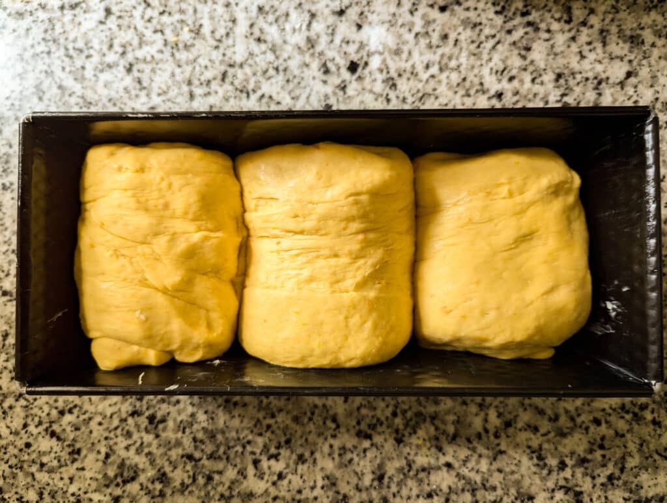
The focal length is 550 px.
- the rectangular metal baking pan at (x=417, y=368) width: 5 inches
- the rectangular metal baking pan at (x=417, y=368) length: 10 inches
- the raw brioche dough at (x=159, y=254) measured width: 3 inches
